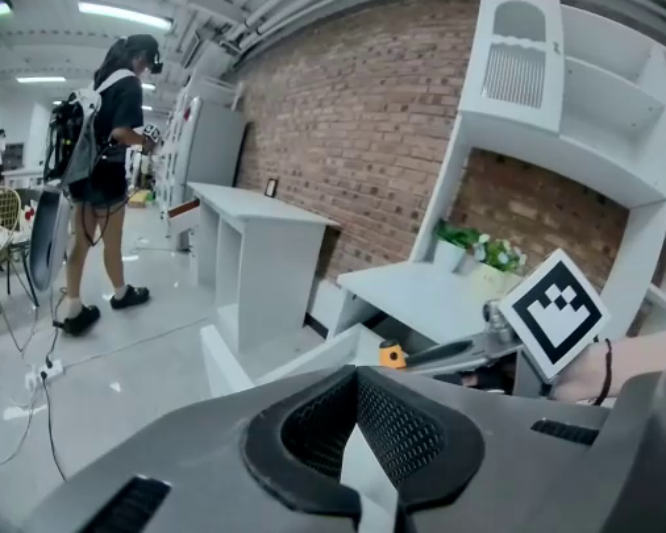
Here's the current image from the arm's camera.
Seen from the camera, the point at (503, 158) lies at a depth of 23.1 inches.
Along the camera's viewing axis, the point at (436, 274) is 22.1 inches out.
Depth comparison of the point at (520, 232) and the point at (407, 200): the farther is the point at (407, 200).
